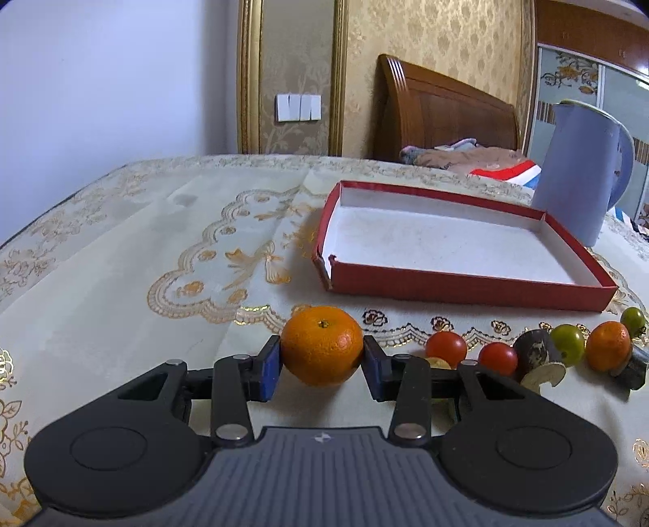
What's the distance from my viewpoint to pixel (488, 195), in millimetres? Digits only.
517
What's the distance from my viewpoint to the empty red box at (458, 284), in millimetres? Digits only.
223
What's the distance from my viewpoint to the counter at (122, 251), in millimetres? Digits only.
288
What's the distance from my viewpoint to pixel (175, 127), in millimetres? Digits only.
784
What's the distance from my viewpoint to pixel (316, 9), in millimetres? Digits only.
762
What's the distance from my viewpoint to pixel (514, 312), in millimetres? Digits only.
231
